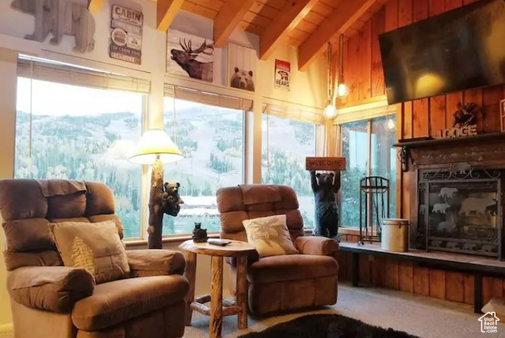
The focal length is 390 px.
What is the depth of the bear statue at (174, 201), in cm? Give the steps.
Opposite edges: (173, 183), (172, 216)
True size: about 26.5 cm
Size in the image = sqrt((173 - 172)^2 + (216 - 183)^2) = 33 px
Distance from the camera = focal length * true size / size in the image = 390 * 26.5 / 33 = 313.2 cm
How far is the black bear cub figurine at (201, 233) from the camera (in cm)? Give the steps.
Opposite edges: (200, 222), (200, 242)
True size: about 15.6 cm
Size in the image = 242 - 222 = 20 px
Distance from the camera = focal length * true size / size in the image = 390 * 15.6 / 20 = 304.2 cm
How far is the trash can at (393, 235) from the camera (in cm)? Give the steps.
Opposite edges: (394, 218), (394, 252)
True size: about 32.2 cm
Size in the image = 252 - 218 = 34 px
Distance from the camera = focal length * true size / size in the image = 390 * 32.2 / 34 = 369.4 cm
